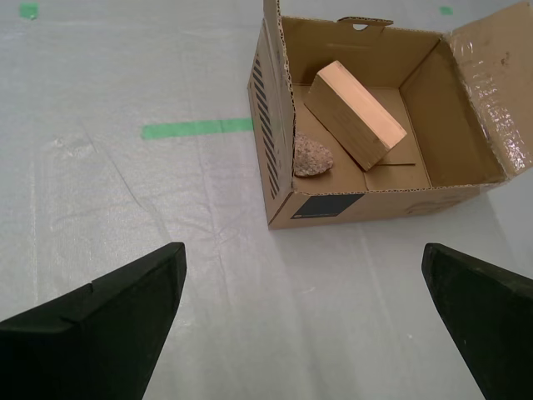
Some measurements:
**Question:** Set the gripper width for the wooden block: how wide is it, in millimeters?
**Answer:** 66 millimeters

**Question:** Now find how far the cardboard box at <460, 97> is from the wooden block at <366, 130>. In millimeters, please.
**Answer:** 117 millimeters

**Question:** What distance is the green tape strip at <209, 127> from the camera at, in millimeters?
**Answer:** 400 millimeters

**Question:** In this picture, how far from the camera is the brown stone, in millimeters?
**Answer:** 381 millimeters

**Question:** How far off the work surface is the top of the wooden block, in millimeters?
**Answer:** 70 millimeters

